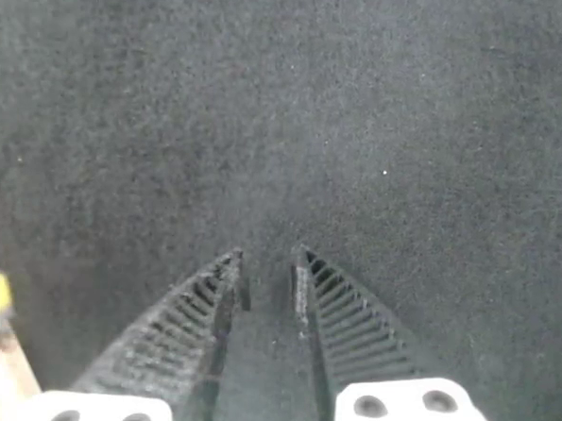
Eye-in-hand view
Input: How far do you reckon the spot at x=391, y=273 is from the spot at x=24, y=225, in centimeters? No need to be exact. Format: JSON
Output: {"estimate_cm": 12}
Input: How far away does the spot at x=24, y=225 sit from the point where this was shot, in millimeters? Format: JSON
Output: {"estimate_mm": 143}
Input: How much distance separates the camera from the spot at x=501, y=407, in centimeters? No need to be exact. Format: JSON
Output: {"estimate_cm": 14}
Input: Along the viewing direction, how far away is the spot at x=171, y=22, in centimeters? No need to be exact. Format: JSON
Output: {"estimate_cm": 14}
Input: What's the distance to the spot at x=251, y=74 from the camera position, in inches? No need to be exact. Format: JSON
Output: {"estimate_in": 6}
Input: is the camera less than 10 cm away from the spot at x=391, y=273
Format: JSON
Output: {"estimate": false}
